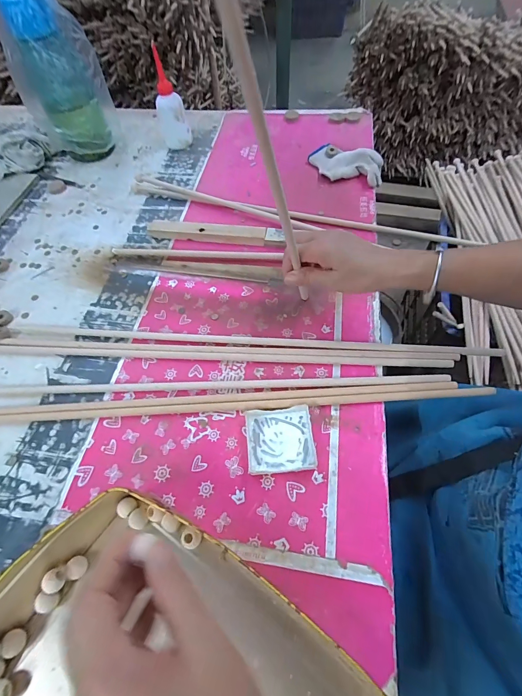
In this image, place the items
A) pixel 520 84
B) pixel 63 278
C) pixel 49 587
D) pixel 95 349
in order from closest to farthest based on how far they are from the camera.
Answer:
pixel 49 587 < pixel 95 349 < pixel 63 278 < pixel 520 84

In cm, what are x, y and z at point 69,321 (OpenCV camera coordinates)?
(-29.3, -4.1, 49.8)

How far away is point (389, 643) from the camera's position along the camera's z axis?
11.34 inches

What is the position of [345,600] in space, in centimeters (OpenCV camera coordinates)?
(7.8, 23.5, 30.8)

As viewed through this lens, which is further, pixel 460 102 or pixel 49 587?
pixel 460 102

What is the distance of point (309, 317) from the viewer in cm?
47.8

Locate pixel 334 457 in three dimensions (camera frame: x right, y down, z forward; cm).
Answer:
(8.3, 12.5, 37.4)

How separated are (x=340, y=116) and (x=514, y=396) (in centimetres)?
68.3

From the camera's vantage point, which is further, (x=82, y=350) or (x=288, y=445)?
(x=82, y=350)

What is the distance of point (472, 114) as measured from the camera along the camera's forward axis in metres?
1.25

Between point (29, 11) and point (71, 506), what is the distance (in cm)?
76.1

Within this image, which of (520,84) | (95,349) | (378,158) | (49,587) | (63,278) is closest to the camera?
(49,587)

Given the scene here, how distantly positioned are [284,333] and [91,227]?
1.424ft

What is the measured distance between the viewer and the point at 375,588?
0.31 metres

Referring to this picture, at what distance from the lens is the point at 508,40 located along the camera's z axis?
3.493 ft

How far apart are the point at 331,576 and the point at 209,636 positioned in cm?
17.6

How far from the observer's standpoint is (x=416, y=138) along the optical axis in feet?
4.53

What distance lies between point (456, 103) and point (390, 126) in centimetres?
24.0

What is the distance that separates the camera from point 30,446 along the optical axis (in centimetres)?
40.2

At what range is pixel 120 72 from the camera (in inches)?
43.74

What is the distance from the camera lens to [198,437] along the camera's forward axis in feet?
1.30

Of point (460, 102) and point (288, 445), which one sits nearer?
point (288, 445)

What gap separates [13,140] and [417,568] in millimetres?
1042
